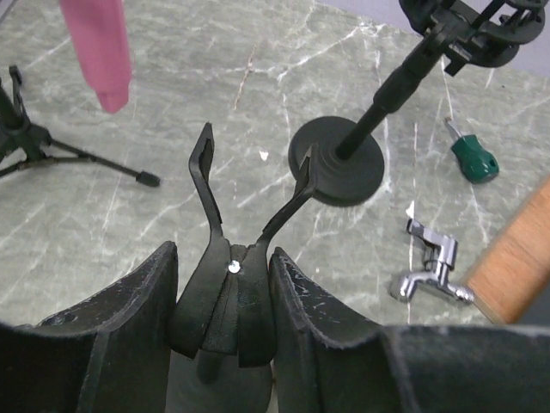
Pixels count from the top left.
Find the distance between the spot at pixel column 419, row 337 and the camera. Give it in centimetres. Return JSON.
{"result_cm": 3.5}
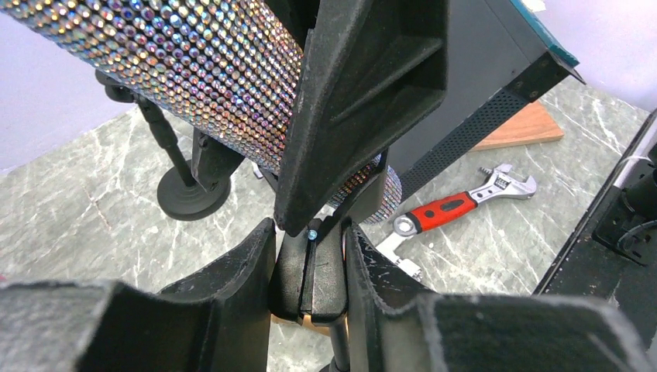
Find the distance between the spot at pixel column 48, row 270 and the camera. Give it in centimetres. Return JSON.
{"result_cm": 45.1}
